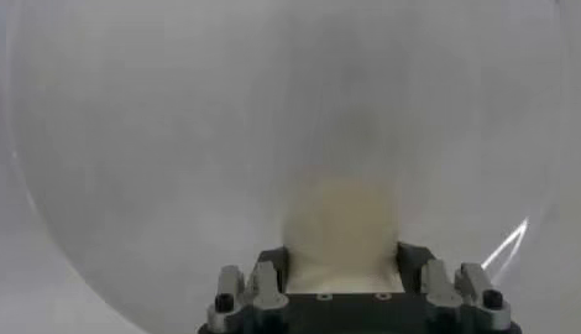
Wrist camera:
**Question:** For this image, determine the depth of the plate @ (176,114). (in mm)
**Answer:** 231

**Question:** i need the depth for the spot at (263,15)
(in mm)
**Answer:** 230

**Question:** Which of these two is further from the camera: the spot at (537,328), the spot at (27,330)?
**Answer:** spot at (537,328)

**Question:** How far is the plate @ (176,114) located from the spot at (275,82), in mm?
**Answer:** 57

**Question:** dist the spot at (351,47) to the spot at (462,228), in mm?
**Answer:** 135

**Question:** Find the depth of the spot at (462,228). (in mm)
**Answer:** 258

**Question:** For this image, determine the depth of the spot at (275,82). (in mm)
**Answer:** 236

**Question:** Quick one: depth of the spot at (351,47), in mm?
**Answer:** 238

